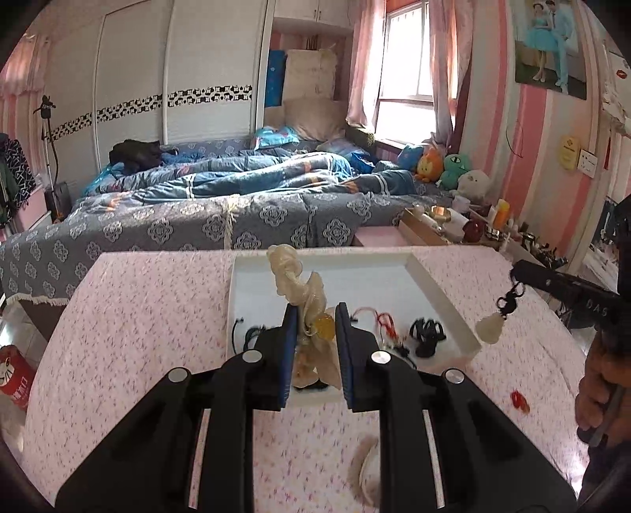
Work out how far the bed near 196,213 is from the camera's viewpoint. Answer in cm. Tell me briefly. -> Estimated at 65.5 cm.
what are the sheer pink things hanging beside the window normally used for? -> They're curtains, used to block light and give privacy.
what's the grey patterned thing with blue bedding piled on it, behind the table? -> It's a bed.
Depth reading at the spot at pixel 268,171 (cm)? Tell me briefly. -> Estimated at 125.2 cm.
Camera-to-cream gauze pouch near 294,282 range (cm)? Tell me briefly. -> 11.8 cm or so.
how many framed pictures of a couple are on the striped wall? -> just one
